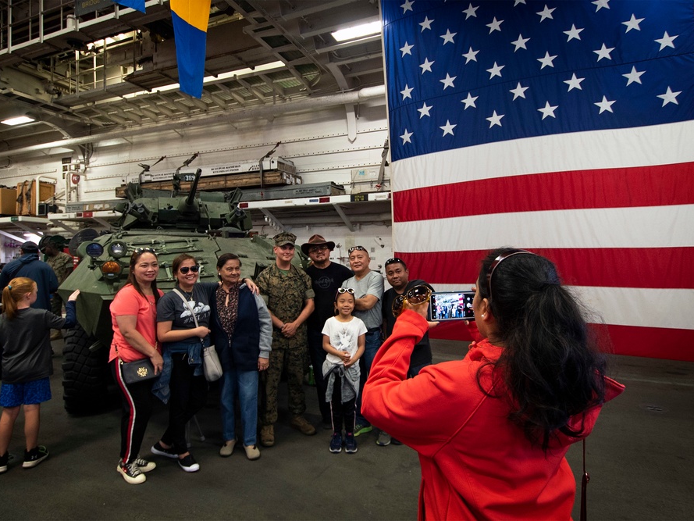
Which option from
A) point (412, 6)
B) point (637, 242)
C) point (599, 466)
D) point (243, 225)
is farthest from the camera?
point (243, 225)

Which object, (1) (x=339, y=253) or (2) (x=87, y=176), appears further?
(2) (x=87, y=176)

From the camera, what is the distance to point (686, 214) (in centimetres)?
352

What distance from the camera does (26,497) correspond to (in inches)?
99.7

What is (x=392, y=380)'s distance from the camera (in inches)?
43.4

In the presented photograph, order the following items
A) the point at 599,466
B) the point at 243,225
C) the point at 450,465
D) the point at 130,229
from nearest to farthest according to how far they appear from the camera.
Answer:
1. the point at 450,465
2. the point at 599,466
3. the point at 130,229
4. the point at 243,225

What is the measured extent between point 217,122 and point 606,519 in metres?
10.1

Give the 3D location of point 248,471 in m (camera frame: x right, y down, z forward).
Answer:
(-0.67, 1.44, 2.88)

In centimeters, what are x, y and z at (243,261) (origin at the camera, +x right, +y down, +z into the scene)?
(-106, 1, 431)

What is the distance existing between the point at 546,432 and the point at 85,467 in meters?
3.21

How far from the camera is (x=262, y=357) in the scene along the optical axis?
3134 mm

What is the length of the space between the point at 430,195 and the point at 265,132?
669 centimetres

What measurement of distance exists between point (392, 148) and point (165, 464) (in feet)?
12.1

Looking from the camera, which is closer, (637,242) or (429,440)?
(429,440)

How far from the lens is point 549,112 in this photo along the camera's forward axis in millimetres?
3949

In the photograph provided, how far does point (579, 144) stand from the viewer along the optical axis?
3.85 metres

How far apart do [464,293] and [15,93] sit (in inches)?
453

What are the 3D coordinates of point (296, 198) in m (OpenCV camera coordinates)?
(-1.02, -1.23, 8.48)

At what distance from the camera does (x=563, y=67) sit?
387 cm

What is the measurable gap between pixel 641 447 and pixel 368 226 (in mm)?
6430

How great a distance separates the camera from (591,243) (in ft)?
12.6

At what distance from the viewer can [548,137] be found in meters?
3.98

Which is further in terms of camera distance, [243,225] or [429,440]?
[243,225]
